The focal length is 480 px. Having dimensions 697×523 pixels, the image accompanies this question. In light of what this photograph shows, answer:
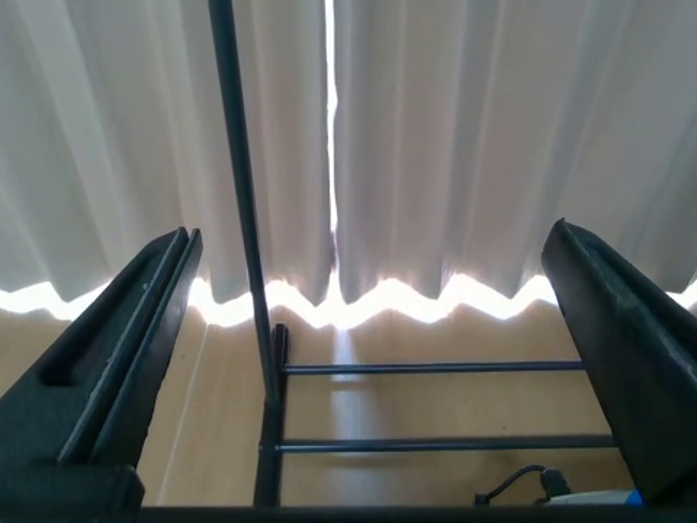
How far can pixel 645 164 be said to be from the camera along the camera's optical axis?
0.862 meters

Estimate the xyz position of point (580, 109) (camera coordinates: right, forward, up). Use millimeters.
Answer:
(391, 805, 258)

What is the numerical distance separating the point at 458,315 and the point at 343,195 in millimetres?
374

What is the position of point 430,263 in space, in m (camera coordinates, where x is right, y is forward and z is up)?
(0.170, 1.000, -0.004)

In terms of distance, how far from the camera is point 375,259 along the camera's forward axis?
1005 millimetres

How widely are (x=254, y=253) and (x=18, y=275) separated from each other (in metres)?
0.718

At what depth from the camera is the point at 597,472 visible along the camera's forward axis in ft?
2.523

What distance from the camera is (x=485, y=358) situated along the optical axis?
94.7cm

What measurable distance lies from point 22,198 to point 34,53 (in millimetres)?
290

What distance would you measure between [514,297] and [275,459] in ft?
2.008

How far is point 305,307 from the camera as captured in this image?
1040mm

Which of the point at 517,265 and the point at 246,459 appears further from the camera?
the point at 517,265

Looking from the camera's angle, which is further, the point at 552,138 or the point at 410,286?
the point at 410,286

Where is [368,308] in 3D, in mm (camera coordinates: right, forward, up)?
(40, 1043, -103)

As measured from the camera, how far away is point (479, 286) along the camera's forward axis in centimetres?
104.9

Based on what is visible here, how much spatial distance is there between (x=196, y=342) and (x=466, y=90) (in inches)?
27.55

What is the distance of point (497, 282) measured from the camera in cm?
103.1

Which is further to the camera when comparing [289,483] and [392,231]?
[392,231]

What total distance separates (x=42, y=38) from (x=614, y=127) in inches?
38.11

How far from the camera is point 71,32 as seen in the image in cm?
72.0

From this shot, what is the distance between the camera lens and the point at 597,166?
874mm
